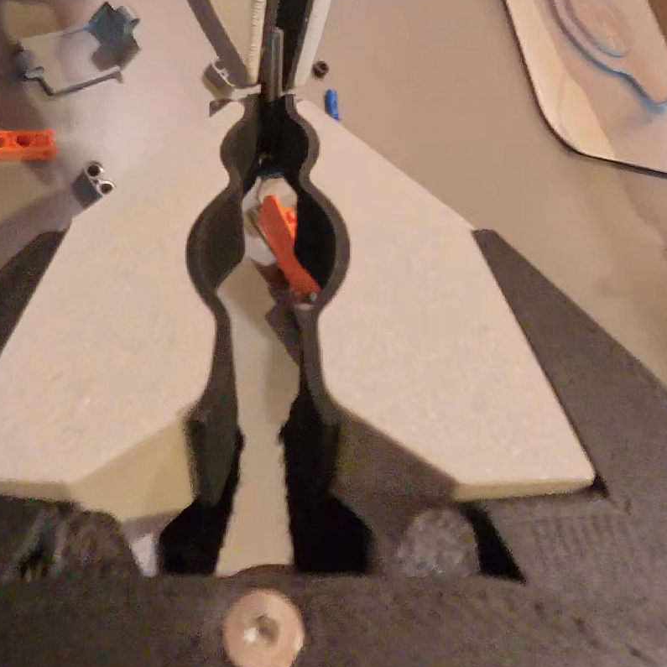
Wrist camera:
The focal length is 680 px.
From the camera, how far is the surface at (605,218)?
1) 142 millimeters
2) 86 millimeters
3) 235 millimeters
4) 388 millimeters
4
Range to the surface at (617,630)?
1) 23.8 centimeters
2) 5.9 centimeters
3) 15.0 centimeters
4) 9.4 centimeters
2
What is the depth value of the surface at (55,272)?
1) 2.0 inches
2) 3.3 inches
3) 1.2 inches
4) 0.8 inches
2
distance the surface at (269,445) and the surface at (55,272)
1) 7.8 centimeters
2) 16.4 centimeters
2
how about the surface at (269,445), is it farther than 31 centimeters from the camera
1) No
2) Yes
1
